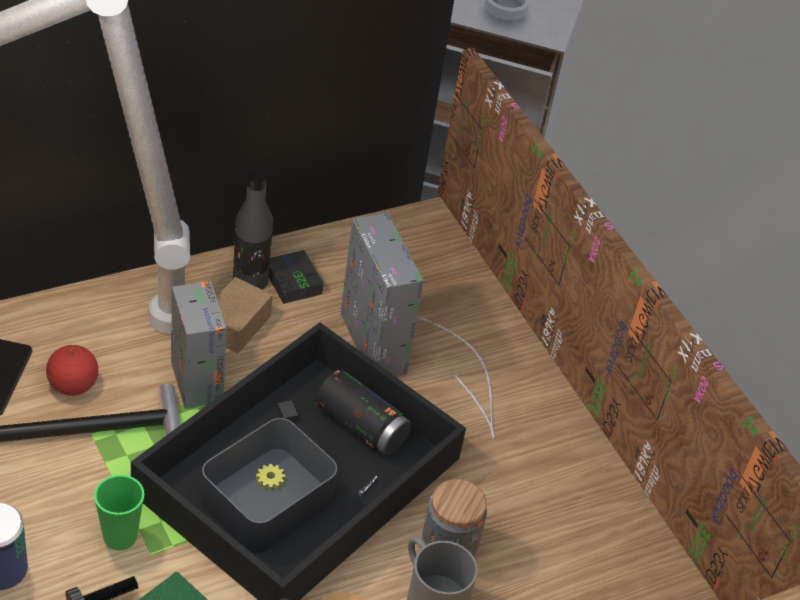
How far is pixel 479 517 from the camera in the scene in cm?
216.0

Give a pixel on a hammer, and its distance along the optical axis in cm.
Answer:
(101, 422), 229.8 cm

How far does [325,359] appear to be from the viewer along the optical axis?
8.033 feet

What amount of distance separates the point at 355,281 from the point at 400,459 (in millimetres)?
298

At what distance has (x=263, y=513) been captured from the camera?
2.238m

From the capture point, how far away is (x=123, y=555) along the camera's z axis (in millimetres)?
2168

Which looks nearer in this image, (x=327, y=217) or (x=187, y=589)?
(x=187, y=589)

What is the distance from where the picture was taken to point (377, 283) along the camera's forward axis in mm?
2335

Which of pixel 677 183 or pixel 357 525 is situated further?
pixel 677 183

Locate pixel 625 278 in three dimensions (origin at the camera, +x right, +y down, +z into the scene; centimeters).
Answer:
(33.2, -3.2, 225.8)

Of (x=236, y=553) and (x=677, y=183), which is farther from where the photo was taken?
(x=677, y=183)

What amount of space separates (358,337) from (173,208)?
37.8 centimetres

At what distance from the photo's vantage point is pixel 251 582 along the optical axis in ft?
6.979

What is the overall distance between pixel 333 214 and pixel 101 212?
0.458 metres

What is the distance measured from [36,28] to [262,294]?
620 mm

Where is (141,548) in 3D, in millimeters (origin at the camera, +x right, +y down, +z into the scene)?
(-367, 353, 2180)

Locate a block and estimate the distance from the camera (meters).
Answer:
(287, 411), 2.361 meters

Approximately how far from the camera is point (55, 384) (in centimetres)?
232.1

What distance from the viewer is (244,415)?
2.366 m
